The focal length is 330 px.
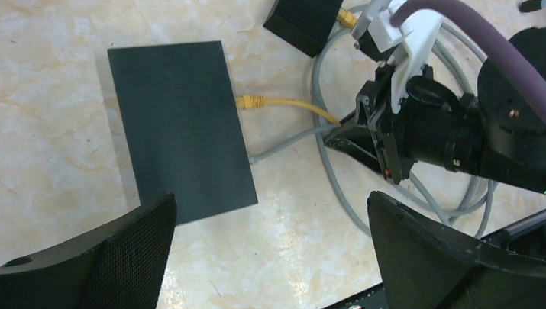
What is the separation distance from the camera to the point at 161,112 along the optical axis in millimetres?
284

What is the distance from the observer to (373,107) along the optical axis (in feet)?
0.832

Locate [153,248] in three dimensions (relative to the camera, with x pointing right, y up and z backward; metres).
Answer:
(-0.043, -0.034, -0.119)

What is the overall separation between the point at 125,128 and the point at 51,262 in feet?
0.718

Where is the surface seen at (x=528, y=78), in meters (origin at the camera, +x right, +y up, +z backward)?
(0.108, 0.032, -0.138)

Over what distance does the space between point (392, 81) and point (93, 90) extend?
0.250 m

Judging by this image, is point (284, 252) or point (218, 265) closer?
point (218, 265)

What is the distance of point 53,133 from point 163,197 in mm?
200

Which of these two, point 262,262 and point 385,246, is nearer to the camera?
point 385,246

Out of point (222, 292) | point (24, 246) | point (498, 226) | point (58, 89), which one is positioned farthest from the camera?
point (498, 226)

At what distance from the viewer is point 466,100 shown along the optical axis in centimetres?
24.3

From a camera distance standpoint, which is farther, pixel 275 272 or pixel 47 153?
pixel 275 272

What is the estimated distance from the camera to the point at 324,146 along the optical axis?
14.44 inches

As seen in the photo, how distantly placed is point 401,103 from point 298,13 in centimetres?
16.1

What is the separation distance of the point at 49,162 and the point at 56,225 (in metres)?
0.052

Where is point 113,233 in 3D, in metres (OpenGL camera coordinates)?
(-0.046, -0.023, -0.094)

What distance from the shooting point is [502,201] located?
1.541 ft

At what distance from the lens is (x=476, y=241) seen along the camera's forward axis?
0.091 m

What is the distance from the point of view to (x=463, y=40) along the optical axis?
475mm

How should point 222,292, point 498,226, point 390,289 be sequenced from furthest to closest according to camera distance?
point 498,226 → point 222,292 → point 390,289

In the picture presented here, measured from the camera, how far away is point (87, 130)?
283 mm

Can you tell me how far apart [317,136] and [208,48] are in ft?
0.483

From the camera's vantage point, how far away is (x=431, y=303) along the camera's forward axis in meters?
0.091
